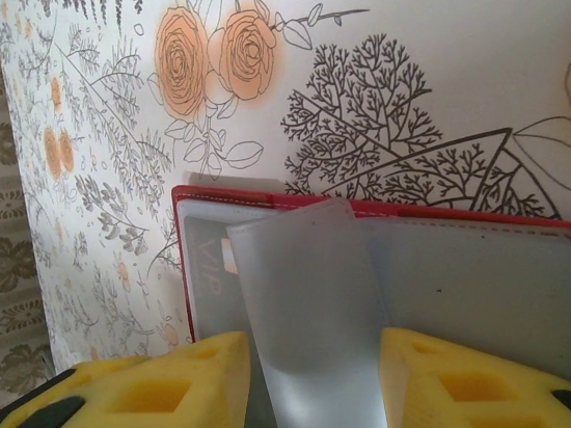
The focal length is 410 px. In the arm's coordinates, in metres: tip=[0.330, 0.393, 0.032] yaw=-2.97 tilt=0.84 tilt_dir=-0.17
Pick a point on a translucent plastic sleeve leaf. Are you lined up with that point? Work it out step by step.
Translucent plastic sleeve leaf: pixel (308, 287)
Spot straight below the gripper: (328, 341)
Error right in the picture ≈ -0.005 m
Error up in the picture ≈ 0.013 m
Picture right, in the arm's axes = (cos(yaw), sin(yaw)) = (cos(-2.97), sin(-2.97)) = (-0.985, -0.171)
Picture up, in the arm's axes = (-sin(yaw), cos(yaw)) = (0.171, -0.985)
Move = error right × picture right + error up × picture up = -0.005 × (-0.985, -0.171) + 0.013 × (0.171, -0.985) = (0.007, -0.012) m
Target = tip + move = (0.330, 0.393) + (0.007, -0.012) = (0.337, 0.381) m
Length of the move = √(0.007² + (-0.012)²) = 0.014 m
Lined up (within 0.02 m)? 0.014 < 0.02, so yes
